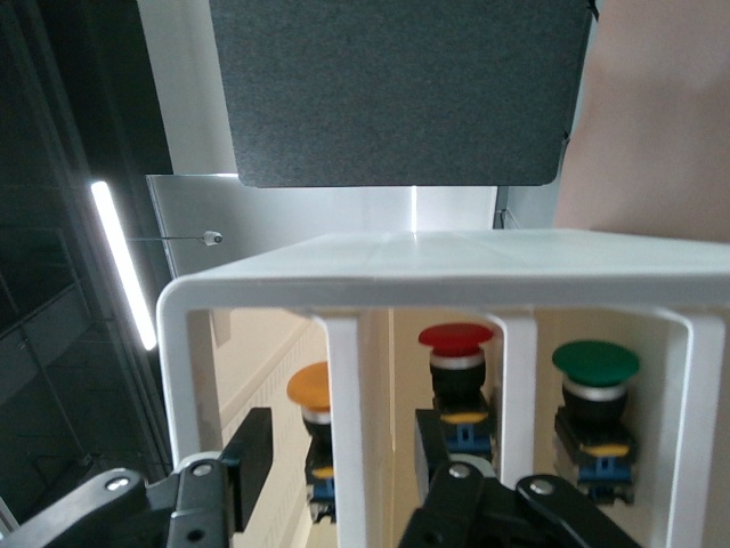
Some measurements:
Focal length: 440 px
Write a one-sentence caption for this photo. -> Orange, red and green push buttons sit in separate compartments of a white container in front of a black gripper.
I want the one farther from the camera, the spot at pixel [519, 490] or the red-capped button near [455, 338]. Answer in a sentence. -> That's the red-capped button near [455, 338].
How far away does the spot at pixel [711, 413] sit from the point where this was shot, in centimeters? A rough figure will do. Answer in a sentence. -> It's about 17 centimeters away.
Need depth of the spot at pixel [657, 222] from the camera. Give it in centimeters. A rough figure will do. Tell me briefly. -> About 35 centimeters.
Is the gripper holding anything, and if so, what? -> No, it doesn't appear to be
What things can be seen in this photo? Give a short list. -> Push buttons, white divided container, gripper fingers, dark grey panel, ceiling light, small camera-like device
